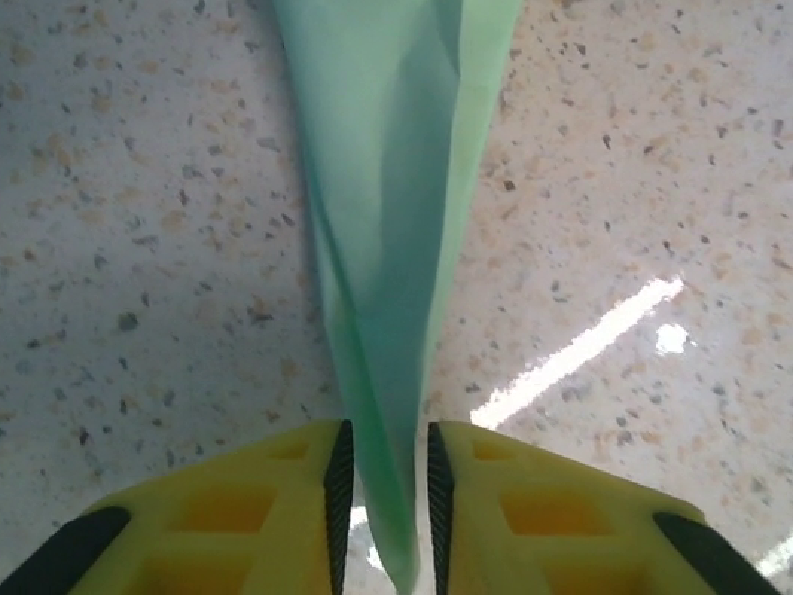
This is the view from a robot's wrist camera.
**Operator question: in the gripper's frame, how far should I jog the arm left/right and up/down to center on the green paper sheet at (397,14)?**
right: 0.001 metres, up: 0.061 metres

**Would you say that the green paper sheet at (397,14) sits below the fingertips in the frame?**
no

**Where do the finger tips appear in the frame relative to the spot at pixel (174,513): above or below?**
above

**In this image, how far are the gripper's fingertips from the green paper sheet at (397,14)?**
0.075 metres

